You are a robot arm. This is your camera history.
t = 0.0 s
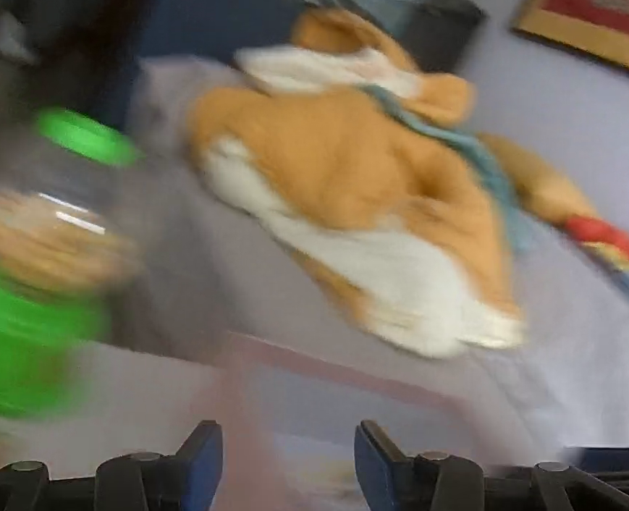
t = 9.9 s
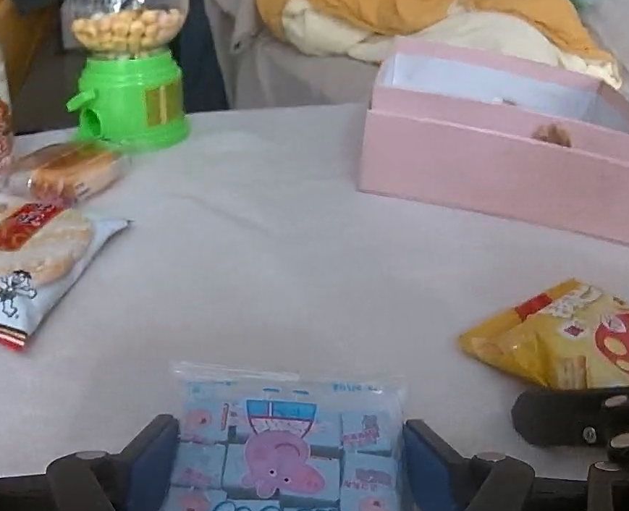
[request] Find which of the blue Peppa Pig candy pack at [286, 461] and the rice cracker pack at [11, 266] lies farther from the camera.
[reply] the rice cracker pack
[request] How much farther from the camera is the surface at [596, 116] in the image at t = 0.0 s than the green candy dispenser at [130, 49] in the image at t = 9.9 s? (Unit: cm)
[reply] 98.0cm
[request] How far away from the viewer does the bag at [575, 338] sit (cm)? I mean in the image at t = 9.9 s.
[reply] approximately 18.0cm
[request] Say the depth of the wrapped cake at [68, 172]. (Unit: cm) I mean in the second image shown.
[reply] approximately 27.5cm
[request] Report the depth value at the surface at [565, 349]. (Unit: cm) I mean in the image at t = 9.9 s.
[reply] approximately 17.7cm
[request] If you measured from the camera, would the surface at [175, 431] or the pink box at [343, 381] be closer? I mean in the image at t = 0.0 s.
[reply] the surface at [175, 431]
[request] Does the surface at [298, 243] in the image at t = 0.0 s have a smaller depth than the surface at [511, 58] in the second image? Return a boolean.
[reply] false
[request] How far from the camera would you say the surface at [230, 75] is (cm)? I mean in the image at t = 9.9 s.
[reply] approximately 146.8cm
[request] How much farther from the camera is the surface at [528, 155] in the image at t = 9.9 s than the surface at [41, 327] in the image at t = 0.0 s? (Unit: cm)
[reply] 5.0cm
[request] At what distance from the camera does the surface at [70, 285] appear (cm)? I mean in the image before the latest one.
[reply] approximately 23.7cm
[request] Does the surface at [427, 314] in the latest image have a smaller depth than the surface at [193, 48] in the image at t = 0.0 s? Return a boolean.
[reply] true
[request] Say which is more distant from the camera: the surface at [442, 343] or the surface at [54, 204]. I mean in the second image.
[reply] the surface at [54, 204]
